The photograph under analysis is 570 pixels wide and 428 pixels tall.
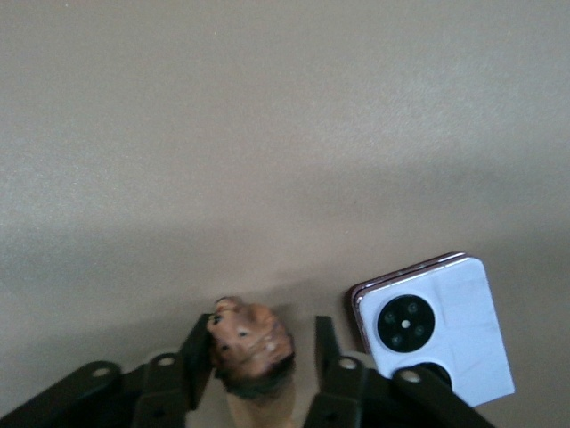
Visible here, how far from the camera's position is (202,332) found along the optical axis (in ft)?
0.47

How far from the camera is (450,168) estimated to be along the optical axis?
0.19m

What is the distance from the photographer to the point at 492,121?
0.627 feet

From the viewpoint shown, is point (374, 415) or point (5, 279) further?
point (5, 279)

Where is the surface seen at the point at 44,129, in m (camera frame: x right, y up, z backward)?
(-0.123, 0.044, -0.172)

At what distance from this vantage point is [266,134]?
182 mm

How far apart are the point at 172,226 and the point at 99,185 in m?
0.04

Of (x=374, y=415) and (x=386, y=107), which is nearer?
(x=374, y=415)

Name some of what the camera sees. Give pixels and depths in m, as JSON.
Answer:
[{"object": "square pale lavender phone", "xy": [438, 325], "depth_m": 0.185}]

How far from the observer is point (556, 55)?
0.19m

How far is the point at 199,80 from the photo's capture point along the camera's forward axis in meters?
0.18

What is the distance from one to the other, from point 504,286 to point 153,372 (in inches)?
7.54

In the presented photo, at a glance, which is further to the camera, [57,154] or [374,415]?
[57,154]

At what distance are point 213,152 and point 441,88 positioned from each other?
0.13 meters

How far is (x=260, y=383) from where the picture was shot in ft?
0.44

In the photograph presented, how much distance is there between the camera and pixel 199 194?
18.1 cm

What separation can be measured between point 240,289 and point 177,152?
79mm

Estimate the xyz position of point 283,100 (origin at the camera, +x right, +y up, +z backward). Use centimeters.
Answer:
(-0.2, 6.2, -18.1)
